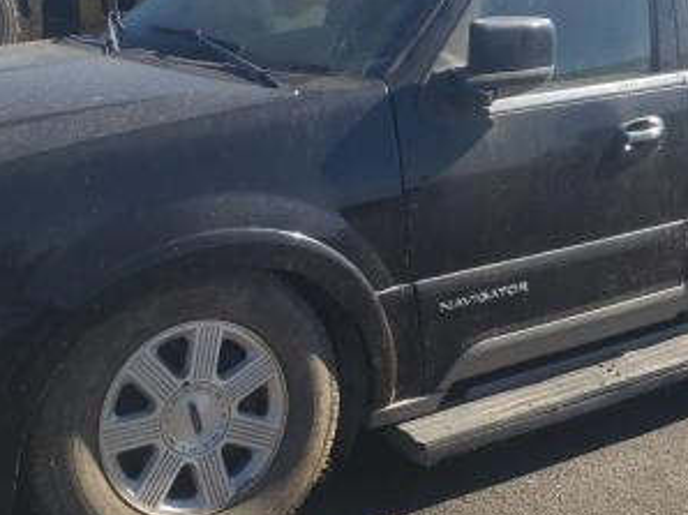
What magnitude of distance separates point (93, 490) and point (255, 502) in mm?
467

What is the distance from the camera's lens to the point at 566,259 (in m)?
3.62

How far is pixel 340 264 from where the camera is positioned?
313cm

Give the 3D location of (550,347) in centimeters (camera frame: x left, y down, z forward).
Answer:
(-64, 28, 367)

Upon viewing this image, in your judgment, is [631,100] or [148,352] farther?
[631,100]

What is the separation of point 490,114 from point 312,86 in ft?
1.73

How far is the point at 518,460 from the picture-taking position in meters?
3.81

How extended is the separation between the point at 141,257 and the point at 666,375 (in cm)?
183

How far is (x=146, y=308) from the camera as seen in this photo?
2.91 meters

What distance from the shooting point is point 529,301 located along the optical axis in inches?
141

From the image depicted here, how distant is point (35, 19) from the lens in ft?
38.7

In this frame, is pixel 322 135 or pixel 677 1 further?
pixel 677 1

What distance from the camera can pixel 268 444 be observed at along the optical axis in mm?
3215

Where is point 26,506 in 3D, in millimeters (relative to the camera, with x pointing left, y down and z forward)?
(793, 622, 2994)

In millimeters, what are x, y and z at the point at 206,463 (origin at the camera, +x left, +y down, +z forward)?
(361, 539, 3140)

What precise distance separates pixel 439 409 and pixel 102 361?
109 cm

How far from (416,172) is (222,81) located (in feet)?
2.02

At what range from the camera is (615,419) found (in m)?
4.15

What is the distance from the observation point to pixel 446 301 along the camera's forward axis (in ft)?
11.1

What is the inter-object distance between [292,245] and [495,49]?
31.5 inches
